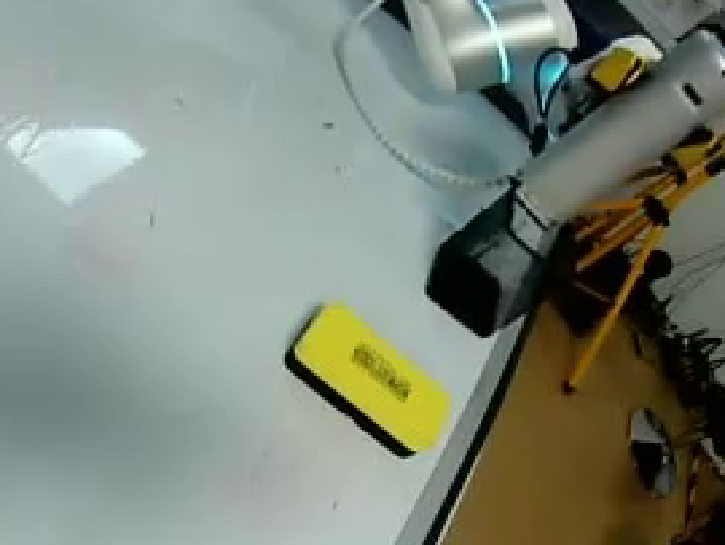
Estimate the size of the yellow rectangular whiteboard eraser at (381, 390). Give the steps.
Physical size ≈ 11.2 cm
Endpoints: (308, 329), (440, 439)
Apparent size = √((440 − 308)² + (439 − 329)²) = 172 px
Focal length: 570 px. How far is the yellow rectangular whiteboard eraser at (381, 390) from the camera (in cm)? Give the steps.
Distance from the camera = focal length × physical size ÷ apparent size = 570 × 11.2 ÷ 172 = 37.1 cm
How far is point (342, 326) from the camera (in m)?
0.365
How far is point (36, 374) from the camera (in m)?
0.279
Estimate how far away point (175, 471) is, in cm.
29.7
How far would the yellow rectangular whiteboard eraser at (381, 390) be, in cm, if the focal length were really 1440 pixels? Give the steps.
Distance from the camera = focal length × physical size ÷ apparent size = 1440 × 11.2 ÷ 172 = 93.8 cm
